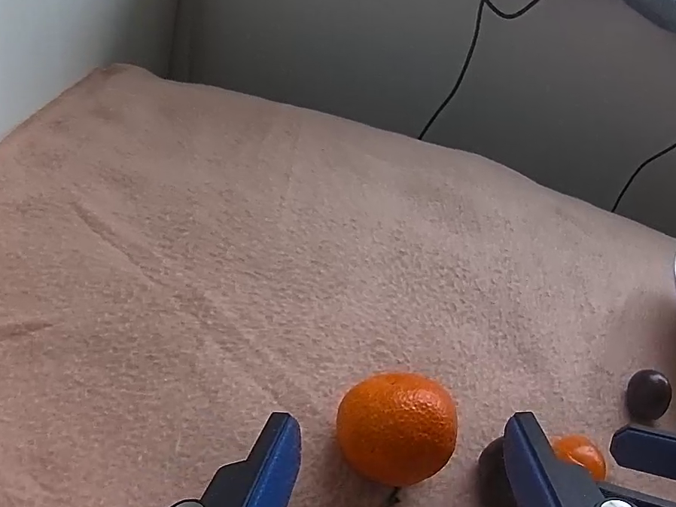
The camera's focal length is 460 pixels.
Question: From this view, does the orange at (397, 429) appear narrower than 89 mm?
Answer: yes

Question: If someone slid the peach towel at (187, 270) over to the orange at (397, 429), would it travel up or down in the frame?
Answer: down

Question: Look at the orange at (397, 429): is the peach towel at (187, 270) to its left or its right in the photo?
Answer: left

